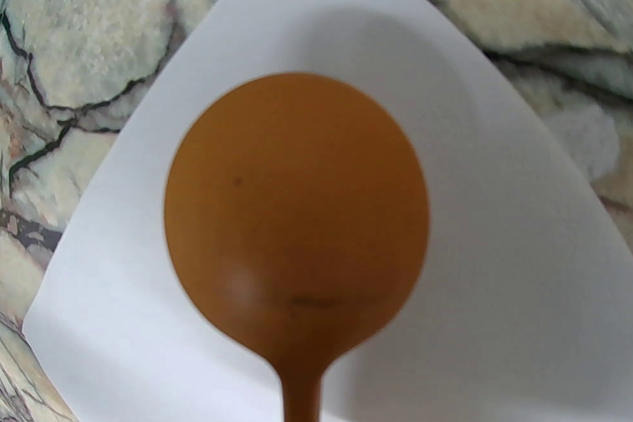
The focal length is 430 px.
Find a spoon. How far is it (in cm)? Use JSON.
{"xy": [297, 224], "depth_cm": 6.3}
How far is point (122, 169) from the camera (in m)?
0.115
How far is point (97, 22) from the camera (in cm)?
10.9
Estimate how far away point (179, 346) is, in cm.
12.2
